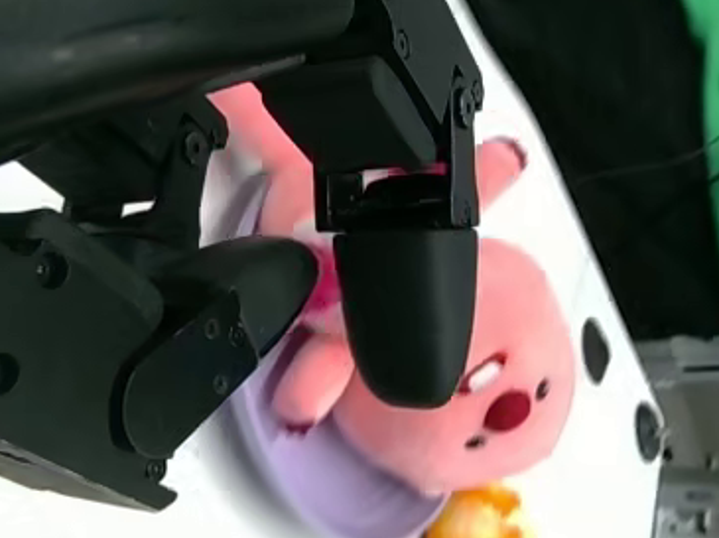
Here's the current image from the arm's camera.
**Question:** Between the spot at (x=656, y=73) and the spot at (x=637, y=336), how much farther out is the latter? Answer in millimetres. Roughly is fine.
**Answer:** About 194 mm.

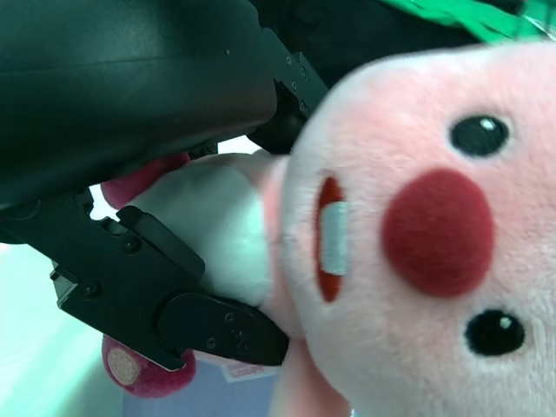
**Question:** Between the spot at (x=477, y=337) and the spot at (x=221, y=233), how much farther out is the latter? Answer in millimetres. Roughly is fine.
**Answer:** About 37 mm.

